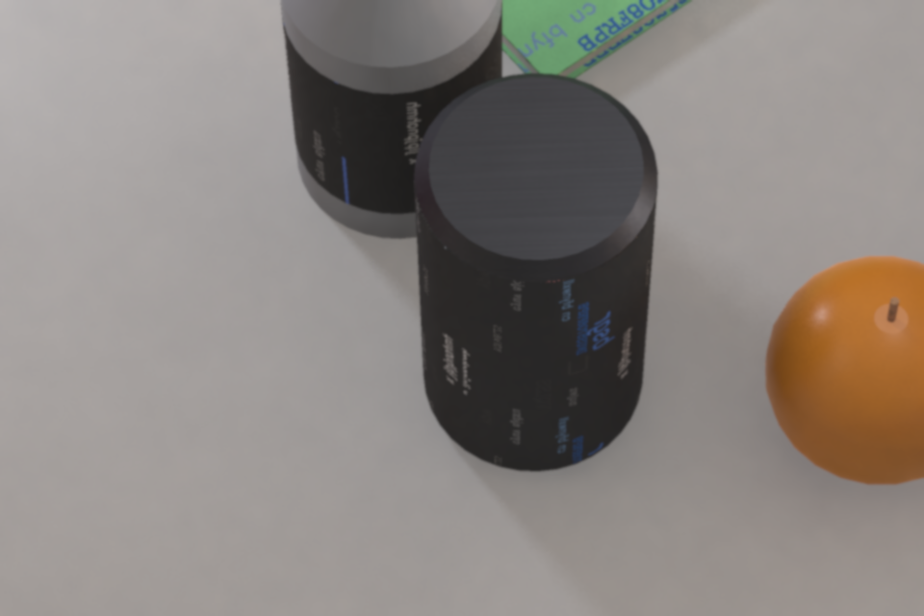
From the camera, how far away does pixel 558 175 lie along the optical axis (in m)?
0.888

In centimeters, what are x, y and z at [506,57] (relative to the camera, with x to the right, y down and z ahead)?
(1.4, -8.0, 105.3)

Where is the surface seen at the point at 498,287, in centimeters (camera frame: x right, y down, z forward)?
(1.0, -0.6, 88.4)

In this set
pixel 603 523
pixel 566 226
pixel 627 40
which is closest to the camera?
pixel 566 226

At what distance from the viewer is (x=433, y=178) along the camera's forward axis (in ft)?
2.915

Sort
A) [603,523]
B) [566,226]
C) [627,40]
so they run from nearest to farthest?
[566,226] → [603,523] → [627,40]

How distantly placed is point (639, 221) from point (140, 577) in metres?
0.193

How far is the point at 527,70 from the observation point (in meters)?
1.050

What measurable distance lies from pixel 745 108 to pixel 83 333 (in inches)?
8.67

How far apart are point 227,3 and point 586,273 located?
0.233 metres

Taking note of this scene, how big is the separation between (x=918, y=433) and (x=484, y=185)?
5.85 inches

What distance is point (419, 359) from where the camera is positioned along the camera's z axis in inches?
39.38

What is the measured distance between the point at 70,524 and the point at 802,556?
0.707 ft

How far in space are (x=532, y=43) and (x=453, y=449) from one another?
14.1cm

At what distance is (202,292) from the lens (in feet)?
3.322

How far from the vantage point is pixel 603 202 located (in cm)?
88.4

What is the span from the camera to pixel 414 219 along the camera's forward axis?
1.012 m

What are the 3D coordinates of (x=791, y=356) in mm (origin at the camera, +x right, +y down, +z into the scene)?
(94, 14, 944)

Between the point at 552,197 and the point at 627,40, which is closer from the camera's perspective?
the point at 552,197

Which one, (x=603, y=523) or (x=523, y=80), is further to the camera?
(x=603, y=523)

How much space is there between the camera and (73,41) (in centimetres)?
105.8

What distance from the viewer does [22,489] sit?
0.980 m
